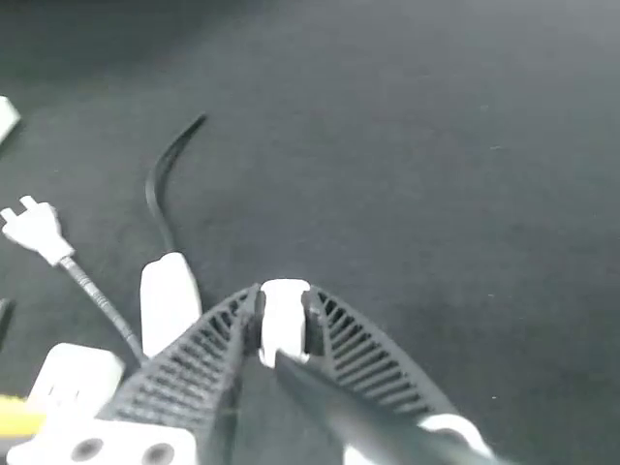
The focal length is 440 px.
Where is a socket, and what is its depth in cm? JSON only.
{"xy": [170, 296], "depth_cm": 20.0}
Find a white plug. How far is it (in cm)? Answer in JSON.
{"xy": [284, 308], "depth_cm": 12.0}
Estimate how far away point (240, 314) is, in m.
0.114
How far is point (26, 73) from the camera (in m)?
0.312
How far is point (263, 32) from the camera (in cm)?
32.3
